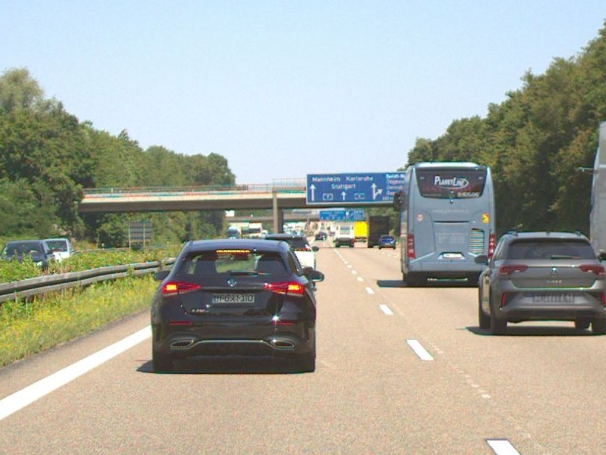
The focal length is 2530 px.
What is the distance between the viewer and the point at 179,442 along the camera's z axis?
61.5 feet

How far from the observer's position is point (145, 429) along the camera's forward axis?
780 inches

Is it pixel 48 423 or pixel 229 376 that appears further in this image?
pixel 229 376

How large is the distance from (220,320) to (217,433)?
572 centimetres

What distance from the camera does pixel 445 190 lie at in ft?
233

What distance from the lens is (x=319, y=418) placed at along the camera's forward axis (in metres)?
21.0

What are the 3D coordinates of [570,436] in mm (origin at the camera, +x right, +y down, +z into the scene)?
(2048, 1587, 19341)

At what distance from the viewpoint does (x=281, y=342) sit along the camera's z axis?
25246mm

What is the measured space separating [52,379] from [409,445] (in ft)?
29.5

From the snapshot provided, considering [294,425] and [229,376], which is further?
[229,376]

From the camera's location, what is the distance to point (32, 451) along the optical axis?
17881 mm

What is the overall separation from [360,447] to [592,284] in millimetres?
18295

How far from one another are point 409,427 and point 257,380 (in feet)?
23.0

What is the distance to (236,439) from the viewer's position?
62.4ft

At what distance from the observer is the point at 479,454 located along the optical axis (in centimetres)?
1774

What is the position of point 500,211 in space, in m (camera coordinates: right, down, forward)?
(5.53, -0.42, 70.87)

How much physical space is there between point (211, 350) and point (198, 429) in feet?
18.0

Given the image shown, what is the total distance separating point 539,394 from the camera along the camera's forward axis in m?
24.6

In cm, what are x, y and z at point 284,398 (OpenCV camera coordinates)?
(-18, 162, 2417)

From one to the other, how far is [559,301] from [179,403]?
13966 mm
